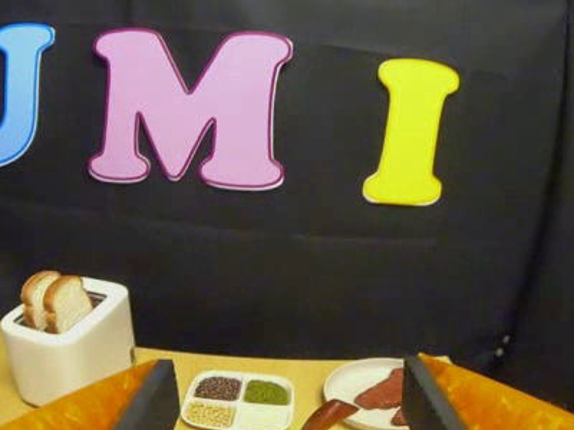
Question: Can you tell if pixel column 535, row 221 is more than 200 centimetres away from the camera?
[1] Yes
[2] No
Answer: [2] No

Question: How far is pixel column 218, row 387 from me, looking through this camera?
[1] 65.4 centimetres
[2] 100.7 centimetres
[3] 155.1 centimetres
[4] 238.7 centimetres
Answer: [1] 65.4 centimetres

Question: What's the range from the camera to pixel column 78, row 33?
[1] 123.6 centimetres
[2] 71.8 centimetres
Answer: [2] 71.8 centimetres

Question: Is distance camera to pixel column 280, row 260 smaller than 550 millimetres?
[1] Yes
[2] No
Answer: [2] No

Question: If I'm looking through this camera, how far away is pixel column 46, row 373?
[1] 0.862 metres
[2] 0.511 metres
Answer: [2] 0.511 metres

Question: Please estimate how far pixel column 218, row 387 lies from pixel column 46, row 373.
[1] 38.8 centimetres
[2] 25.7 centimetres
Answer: [2] 25.7 centimetres

